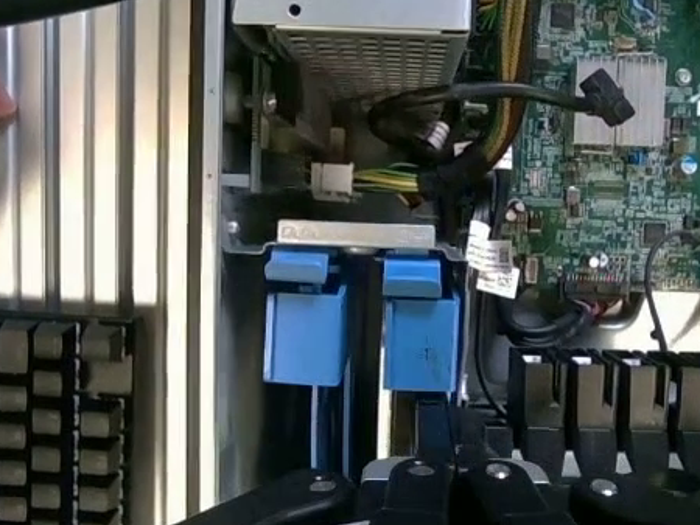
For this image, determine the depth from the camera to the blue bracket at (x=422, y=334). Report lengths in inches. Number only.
6.8
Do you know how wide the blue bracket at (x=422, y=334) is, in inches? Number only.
0.9
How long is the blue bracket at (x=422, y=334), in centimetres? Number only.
3.9
